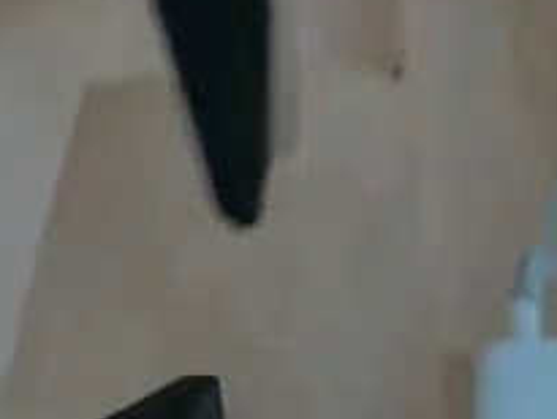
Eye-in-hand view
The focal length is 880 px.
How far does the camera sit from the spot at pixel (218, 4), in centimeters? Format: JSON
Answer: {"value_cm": 14.7}
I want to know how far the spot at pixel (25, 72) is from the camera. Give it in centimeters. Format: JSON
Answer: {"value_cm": 37.4}
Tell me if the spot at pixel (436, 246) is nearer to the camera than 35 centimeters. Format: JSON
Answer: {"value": true}
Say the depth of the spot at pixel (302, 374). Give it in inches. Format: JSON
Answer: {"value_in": 9.8}
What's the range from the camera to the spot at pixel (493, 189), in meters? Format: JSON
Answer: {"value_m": 0.287}
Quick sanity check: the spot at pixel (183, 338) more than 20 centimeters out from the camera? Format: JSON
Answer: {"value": true}
